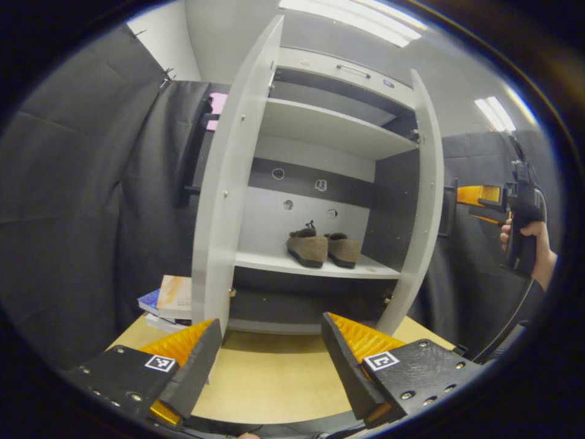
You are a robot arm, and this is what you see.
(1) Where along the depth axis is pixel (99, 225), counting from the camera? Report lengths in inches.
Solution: ~21.9 in
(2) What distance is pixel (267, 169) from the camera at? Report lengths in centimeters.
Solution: ~66.2 cm
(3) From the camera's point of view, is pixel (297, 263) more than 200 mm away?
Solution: yep
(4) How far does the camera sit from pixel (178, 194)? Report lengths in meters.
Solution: ~0.855 m
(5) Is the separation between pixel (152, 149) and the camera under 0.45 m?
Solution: nope
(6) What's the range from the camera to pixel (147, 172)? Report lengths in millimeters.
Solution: ~782 mm
